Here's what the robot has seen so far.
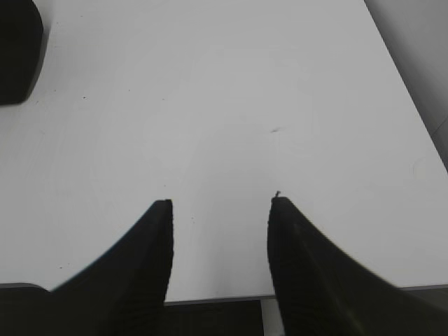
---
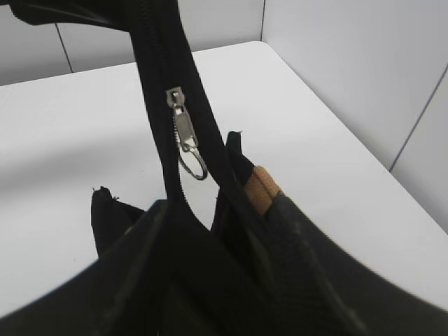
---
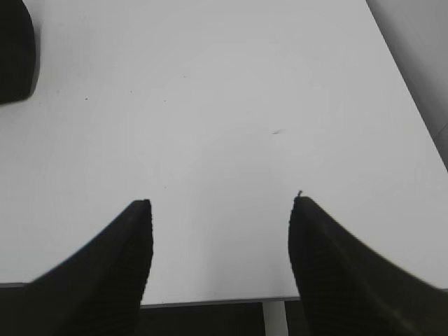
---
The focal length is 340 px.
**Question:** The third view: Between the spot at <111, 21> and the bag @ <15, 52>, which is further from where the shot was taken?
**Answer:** Probably the spot at <111, 21>.

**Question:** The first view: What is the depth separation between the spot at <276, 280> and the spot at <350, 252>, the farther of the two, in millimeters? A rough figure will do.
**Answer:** Depth difference is 189 mm.

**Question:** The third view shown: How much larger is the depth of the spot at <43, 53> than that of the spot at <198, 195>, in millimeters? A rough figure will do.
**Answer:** by 101 mm

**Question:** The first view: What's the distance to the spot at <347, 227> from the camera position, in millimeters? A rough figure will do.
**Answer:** It's roughly 311 mm from the lens.

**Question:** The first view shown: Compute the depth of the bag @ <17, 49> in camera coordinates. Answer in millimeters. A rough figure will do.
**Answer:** Maybe 386 mm.

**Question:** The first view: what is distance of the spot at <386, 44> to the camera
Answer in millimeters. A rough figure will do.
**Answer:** Somewhere near 473 mm.

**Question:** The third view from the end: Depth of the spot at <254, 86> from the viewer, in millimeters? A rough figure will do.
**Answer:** Approximately 395 mm.

